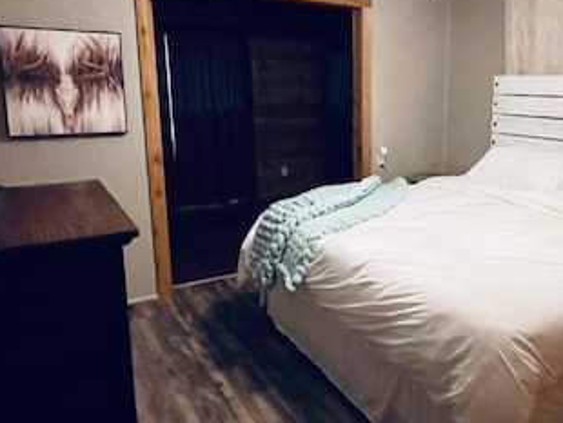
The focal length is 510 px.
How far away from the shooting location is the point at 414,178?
14.2ft

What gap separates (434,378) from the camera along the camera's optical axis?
1.62m

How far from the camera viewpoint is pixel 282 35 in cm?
566

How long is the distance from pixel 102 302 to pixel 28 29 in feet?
7.53

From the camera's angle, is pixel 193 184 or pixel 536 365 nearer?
pixel 536 365

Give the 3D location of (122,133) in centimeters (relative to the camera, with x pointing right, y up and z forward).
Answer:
(-92, 49, 338)

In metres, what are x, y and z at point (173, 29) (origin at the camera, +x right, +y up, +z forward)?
(-1.02, 1.84, 5.38)

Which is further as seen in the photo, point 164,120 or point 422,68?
point 164,120

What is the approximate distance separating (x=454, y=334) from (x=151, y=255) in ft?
8.12

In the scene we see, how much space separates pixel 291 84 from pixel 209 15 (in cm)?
109

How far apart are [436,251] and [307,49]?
13.8 feet

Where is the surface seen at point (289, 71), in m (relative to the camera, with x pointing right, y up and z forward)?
(0.13, 1.58, 5.76)

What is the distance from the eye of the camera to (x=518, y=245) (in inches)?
82.1

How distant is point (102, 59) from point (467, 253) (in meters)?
2.39

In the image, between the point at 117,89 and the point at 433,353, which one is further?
the point at 117,89

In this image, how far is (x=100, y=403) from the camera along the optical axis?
1.40m

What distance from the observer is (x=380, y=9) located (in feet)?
12.9

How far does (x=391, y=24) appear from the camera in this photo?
13.1 feet

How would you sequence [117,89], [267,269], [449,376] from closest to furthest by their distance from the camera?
[449,376] < [267,269] < [117,89]

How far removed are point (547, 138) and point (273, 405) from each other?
252 cm

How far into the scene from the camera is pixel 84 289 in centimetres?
133

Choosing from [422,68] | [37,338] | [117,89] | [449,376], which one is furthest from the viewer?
[422,68]

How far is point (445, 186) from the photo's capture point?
3.22 metres
